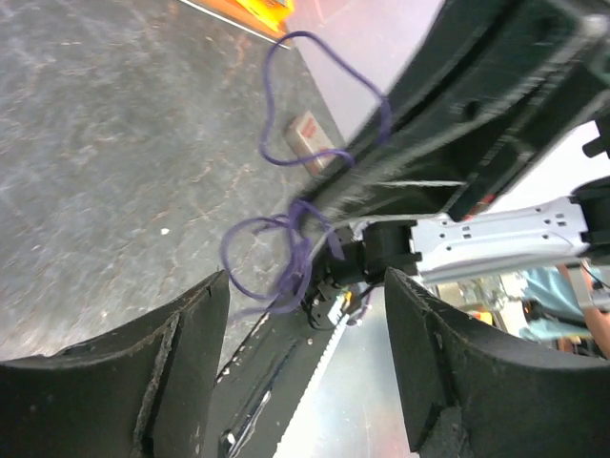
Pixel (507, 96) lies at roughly 129 millimeters from the camera.
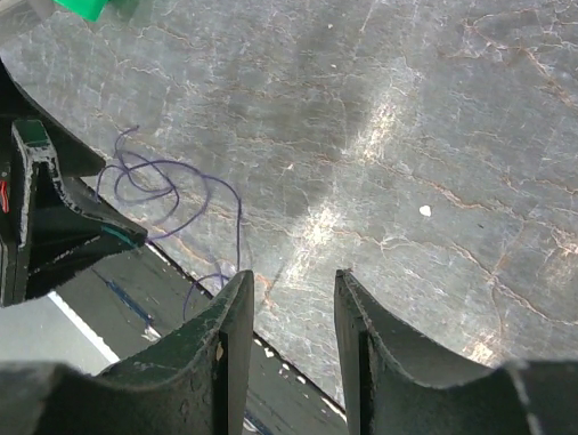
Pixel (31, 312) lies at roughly 475 millimeters from the camera.
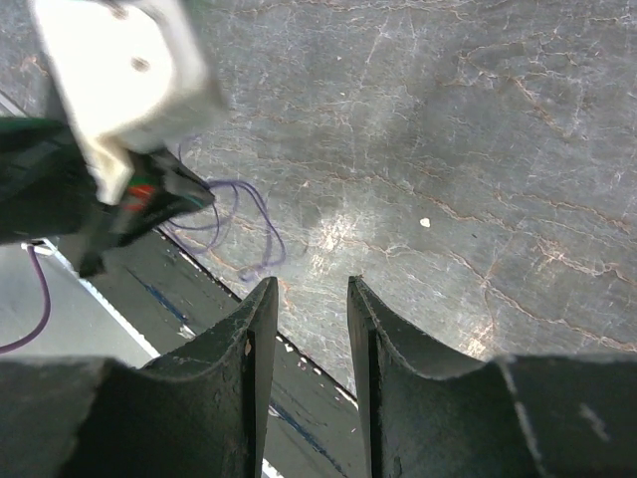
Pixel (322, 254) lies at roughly 312 millimeters from the camera.
